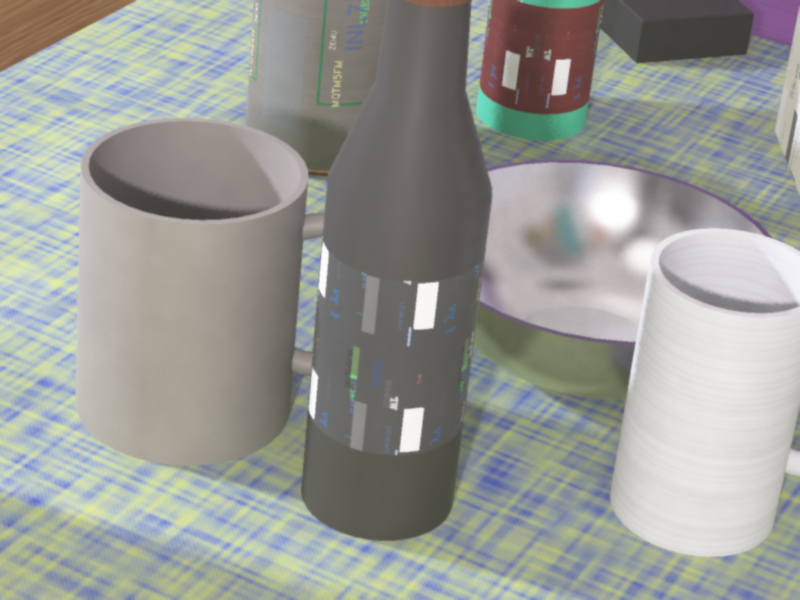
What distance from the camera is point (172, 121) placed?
0.889m

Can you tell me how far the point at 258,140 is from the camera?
2.913ft

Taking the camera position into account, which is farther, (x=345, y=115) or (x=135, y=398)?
(x=345, y=115)

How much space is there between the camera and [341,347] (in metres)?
0.809

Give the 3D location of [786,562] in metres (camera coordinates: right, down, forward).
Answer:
(0.149, 0.101, 0.857)

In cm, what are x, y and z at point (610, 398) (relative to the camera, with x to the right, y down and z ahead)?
(8.8, 4.1, 92.9)

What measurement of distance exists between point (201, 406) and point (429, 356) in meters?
0.107

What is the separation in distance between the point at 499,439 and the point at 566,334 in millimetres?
58

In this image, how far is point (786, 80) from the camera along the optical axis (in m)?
1.167

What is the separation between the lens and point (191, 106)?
3.767ft

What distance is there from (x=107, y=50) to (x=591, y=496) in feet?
1.465

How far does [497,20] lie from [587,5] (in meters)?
0.047

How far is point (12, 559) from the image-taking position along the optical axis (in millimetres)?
814

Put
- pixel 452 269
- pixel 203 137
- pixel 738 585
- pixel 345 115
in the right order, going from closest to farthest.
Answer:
pixel 452 269, pixel 738 585, pixel 203 137, pixel 345 115

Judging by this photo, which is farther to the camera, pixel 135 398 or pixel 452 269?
pixel 135 398

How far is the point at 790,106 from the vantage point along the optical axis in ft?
3.789

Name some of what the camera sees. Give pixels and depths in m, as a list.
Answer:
- mug (189, 289): 0.833 m

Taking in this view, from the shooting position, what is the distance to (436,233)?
0.778 m
